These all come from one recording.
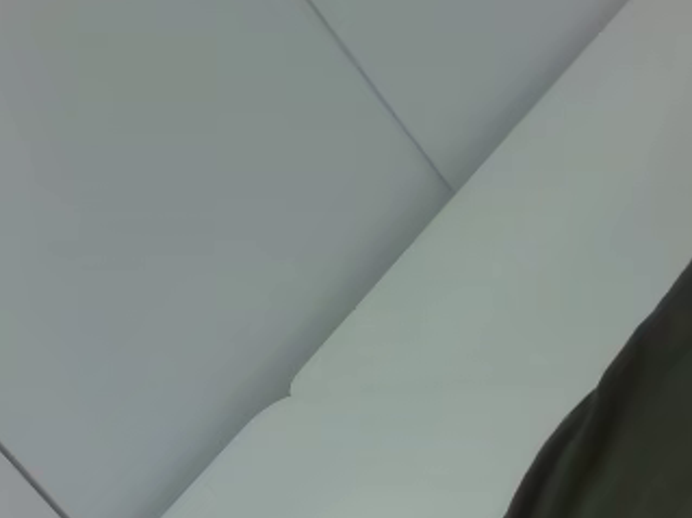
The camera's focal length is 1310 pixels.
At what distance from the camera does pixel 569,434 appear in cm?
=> About 57.5 centimeters.
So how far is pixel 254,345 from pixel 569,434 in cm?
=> About 37.5 centimeters.
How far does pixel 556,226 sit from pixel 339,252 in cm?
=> About 19.9 centimeters.
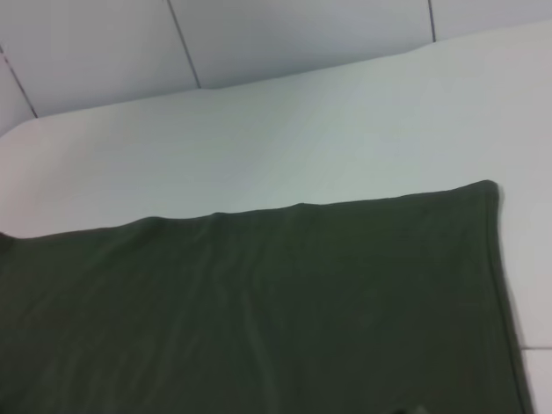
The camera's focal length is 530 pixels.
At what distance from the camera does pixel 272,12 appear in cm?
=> About 82.7 centimeters.
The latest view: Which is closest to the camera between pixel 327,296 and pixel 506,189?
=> Pixel 327,296.
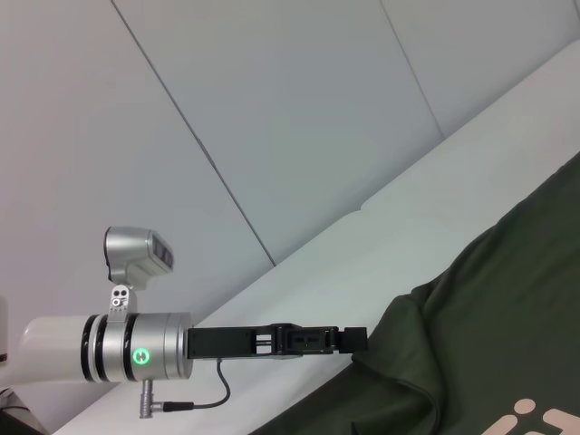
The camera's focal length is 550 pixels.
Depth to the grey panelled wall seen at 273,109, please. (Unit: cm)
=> About 84.8 centimeters.
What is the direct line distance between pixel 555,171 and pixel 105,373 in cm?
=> About 50.4 centimeters.
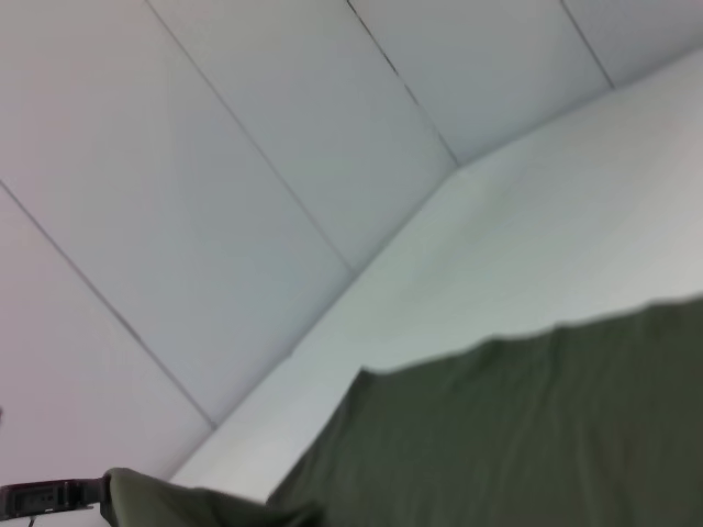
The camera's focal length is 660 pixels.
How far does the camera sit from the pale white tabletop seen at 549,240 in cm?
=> About 76.8 centimeters.
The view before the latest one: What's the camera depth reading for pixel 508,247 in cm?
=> About 53.8 centimeters.
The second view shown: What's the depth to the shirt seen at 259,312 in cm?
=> About 38.4 centimeters.
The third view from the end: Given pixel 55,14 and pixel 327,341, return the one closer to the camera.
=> Pixel 327,341.
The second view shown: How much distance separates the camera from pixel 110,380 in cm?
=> About 36.6 centimeters.
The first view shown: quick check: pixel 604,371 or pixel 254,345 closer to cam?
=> Pixel 604,371.
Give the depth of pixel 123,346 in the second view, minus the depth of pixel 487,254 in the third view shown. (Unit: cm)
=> -15.2 centimeters.
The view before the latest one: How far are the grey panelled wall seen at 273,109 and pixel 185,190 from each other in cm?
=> About 18.6 centimeters.
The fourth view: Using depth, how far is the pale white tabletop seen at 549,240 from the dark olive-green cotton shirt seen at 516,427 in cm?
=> About 32.2 centimeters.
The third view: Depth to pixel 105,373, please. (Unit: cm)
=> About 43.5 centimeters.
